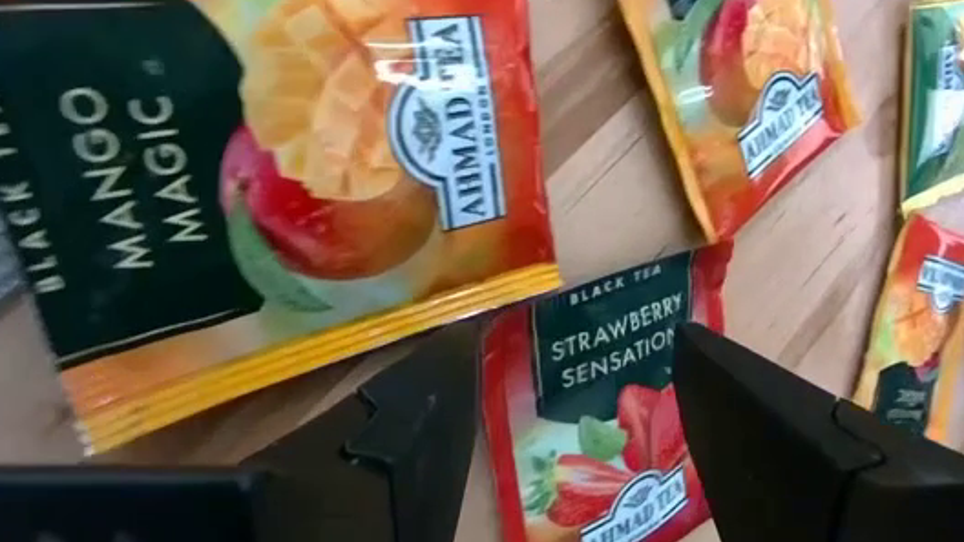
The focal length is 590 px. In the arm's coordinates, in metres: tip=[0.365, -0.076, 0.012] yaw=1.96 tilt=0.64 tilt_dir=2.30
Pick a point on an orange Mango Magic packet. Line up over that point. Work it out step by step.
Orange Mango Magic packet: pixel (258, 152)
Going straight down, the gripper lands at: (565, 341)
Error right in the picture: about -0.053 m
Error up in the picture: about 0.036 m
Picture right, in the arm's axes = (cos(yaw), sin(yaw)) = (cos(1.96), sin(1.96)) = (-0.379, 0.925)
Picture up, in the arm's axes = (-sin(yaw), cos(yaw)) = (-0.925, -0.379)
Move = error right * picture right + error up * picture up = -0.053 * (-0.379, 0.925) + 0.036 * (-0.925, -0.379) = (-0.013, -0.063) m
Target = tip + move = (0.365, -0.076) + (-0.013, -0.063) = (0.352, -0.139) m
Distance to move = sqrt((-0.013)^2 + (-0.063)^2) = 0.064 m
Lined up to begin with (within 0.02 m)? 0.064 >= 0.02, so no
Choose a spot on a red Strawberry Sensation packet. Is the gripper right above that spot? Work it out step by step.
Red Strawberry Sensation packet: pixel (607, 407)
Going straight down, the gripper lands at: (565, 341)
Error right in the picture: about 0.012 m
Error up in the picture: about -0.018 m
Picture right, in the arm's axes = (cos(yaw), sin(yaw)) = (cos(1.96), sin(1.96)) = (-0.379, 0.925)
Picture up, in the arm's axes = (-sin(yaw), cos(yaw)) = (-0.925, -0.379)
Move = error right * picture right + error up * picture up = 0.012 * (-0.379, 0.925) + (-0.018) * (-0.925, -0.379) = (0.012, 0.018) m
Target = tip + move = (0.365, -0.076) + (0.012, 0.018) = (0.377, -0.058) m
Distance to move = sqrt(0.012^2 + 0.018^2) = 0.022 m
Lined up (within 0.02 m)? 0.022 >= 0.02, so no
